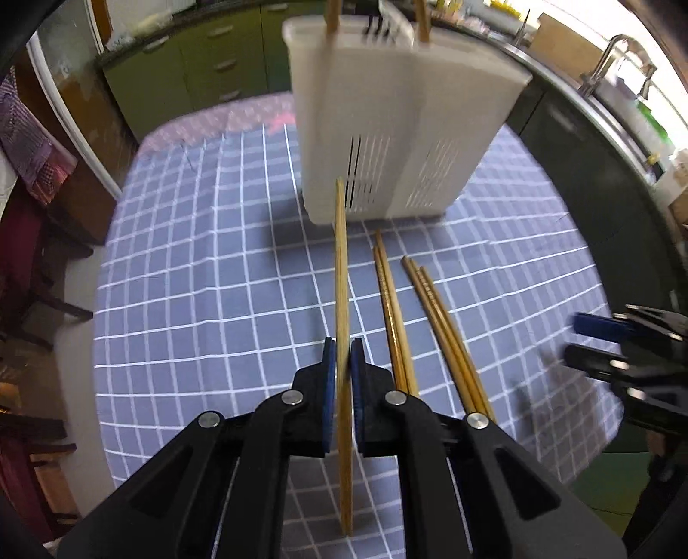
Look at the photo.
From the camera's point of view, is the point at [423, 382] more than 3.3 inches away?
yes
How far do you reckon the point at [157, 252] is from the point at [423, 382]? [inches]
10.3 inches
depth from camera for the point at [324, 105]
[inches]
4.6 inches
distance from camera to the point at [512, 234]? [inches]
9.5 inches
